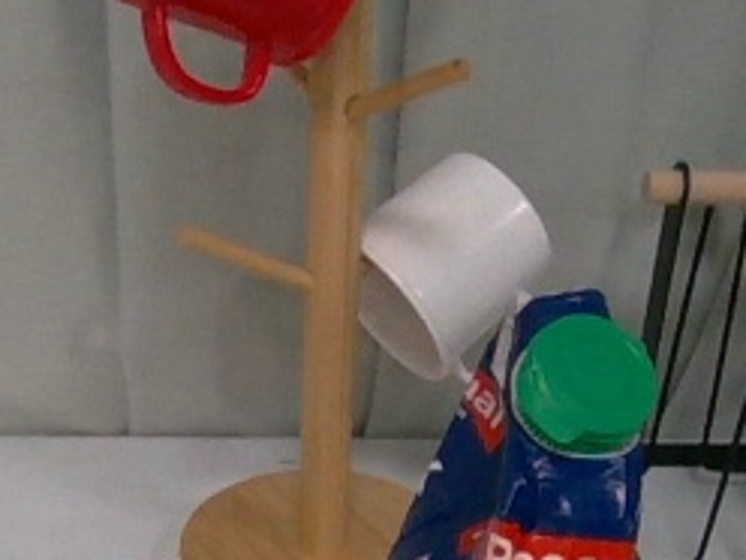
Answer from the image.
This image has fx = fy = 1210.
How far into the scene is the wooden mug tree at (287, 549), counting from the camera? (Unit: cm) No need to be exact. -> 53cm
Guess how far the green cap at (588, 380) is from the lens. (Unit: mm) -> 265mm
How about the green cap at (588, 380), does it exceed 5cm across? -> Nope
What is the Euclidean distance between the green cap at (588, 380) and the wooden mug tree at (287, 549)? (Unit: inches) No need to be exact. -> 11in
